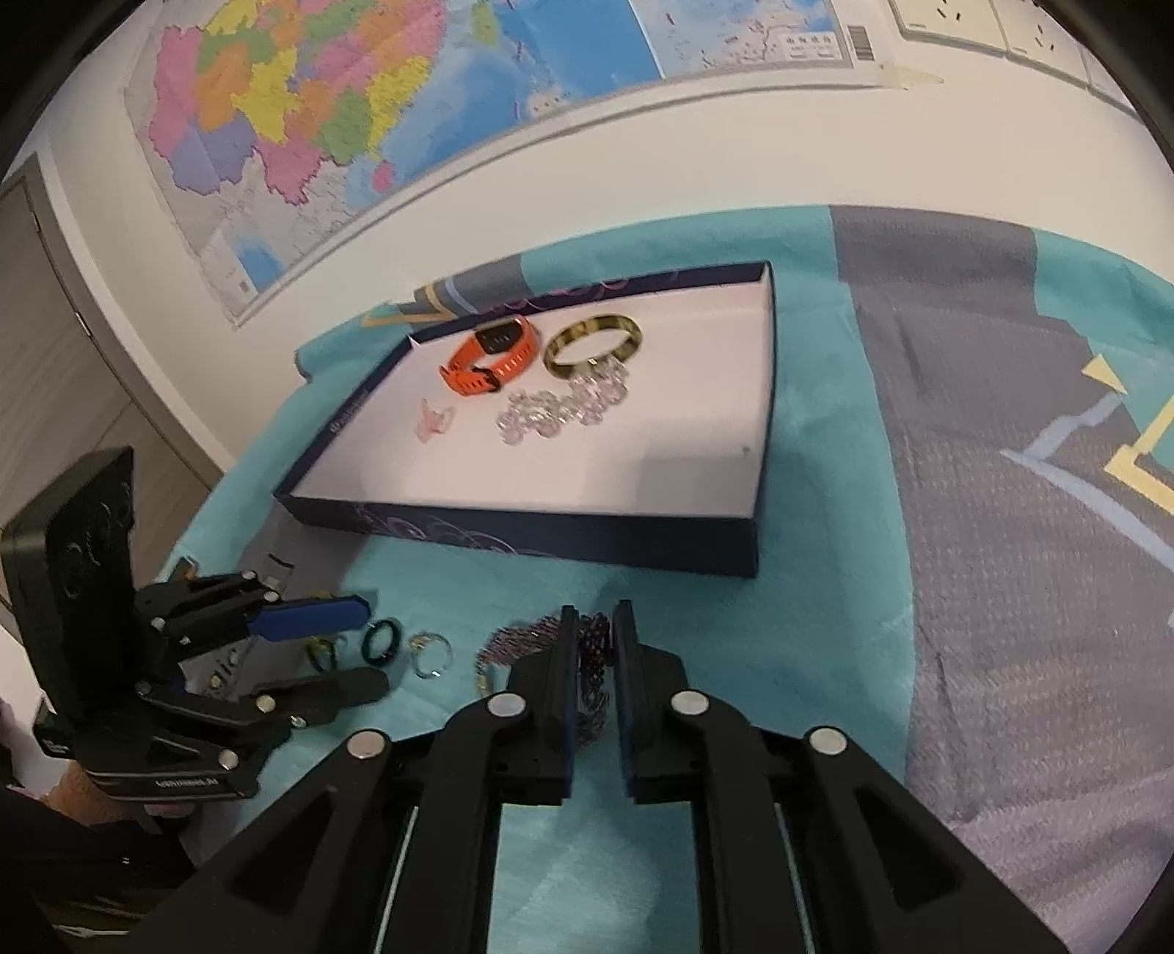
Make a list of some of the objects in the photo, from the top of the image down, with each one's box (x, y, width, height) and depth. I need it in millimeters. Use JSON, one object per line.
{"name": "yellow black bangle", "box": [542, 314, 101, 65], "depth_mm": 281}
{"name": "orange wristband", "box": [439, 316, 100, 80], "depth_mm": 296}
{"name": "pink hair clip", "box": [415, 400, 40, 43], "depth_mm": 281}
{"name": "silver ring", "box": [474, 662, 21, 37], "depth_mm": 148}

